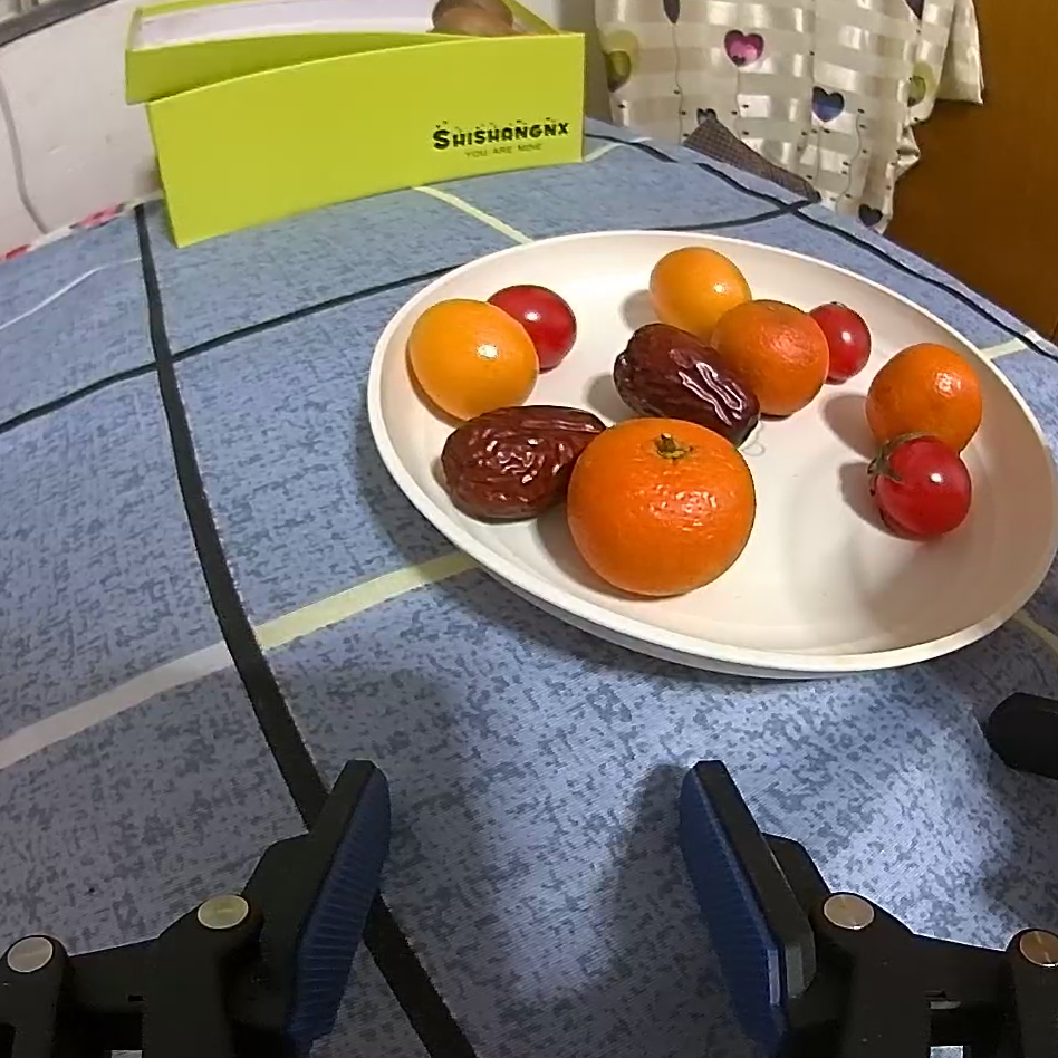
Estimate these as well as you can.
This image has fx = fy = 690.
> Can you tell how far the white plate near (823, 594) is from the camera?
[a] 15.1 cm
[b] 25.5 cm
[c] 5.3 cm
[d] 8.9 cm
[a]
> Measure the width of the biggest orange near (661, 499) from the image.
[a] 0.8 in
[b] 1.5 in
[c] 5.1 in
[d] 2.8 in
[b]
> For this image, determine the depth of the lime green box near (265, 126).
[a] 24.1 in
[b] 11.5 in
[b]
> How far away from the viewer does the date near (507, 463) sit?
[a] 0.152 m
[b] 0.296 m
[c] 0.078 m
[a]
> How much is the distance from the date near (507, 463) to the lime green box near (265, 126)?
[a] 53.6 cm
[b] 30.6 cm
[b]
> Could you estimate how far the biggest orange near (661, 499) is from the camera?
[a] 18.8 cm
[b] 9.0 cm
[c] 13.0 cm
[c]
